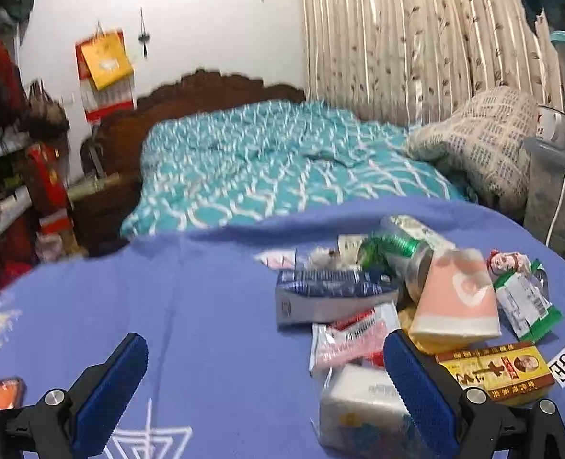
(1) Which would the camera see as farther away: the surface at [176, 405] or the surface at [74, 85]?
Solution: surface at [74, 85]
(2) How much more distant from the viewpoint is the surface at [64, 189] than the surface at [204, 180], in millimetres? No need to be exact.
Solution: 517
(3) The surface at [319, 364] and the surface at [336, 161]: which is further from the camera?
Solution: surface at [336, 161]
(4) How far away does the surface at [174, 330] sit from the point where this was shot, in millimetres? No need to be exact.
Solution: 298
